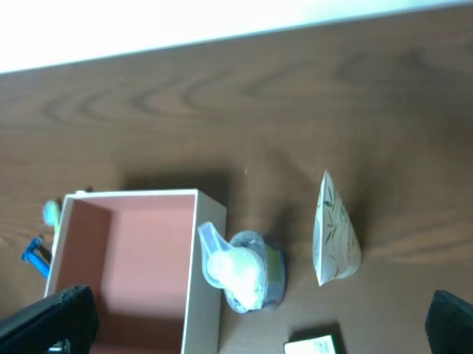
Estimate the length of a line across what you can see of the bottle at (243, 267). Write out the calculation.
Real size ≈ 7.7 cm
Edge pixels: (239, 232), (248, 311)
Apparent size = √((248 − 239)² + (311 − 232)²) = 80 px
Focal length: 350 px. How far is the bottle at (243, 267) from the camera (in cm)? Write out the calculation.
Depth = focal length × real size / apparent size = 350 × 7.7 / 80 = 33.7 cm
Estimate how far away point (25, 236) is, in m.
0.566
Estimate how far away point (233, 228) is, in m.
0.467
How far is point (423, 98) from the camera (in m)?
0.442
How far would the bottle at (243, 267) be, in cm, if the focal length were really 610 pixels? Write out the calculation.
Depth = focal length × real size / apparent size = 610 × 7.7 / 80 = 58.7 cm
